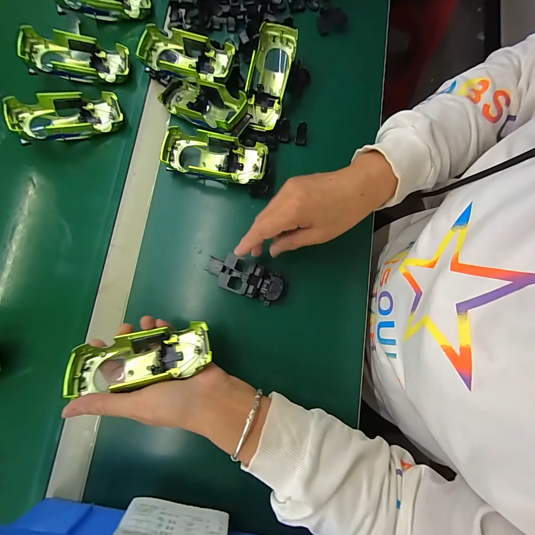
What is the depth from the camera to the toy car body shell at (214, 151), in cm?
34.2
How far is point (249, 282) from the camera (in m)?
0.32
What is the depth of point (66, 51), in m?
0.35
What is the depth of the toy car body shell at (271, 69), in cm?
36.2
